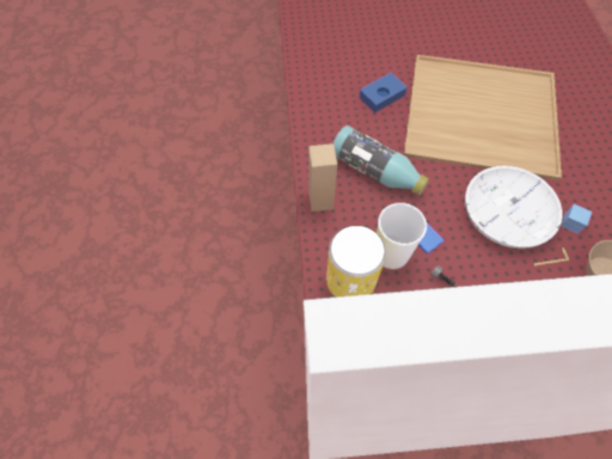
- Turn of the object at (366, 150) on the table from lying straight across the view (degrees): 36 deg
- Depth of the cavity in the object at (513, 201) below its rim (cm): 2.6 centimeters
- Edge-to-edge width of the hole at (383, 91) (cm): 2.4 centimeters
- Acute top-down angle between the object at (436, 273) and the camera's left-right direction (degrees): 43 deg
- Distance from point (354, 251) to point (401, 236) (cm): 14.9 centimeters
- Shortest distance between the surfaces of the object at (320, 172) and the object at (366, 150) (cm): 5.1 centimeters
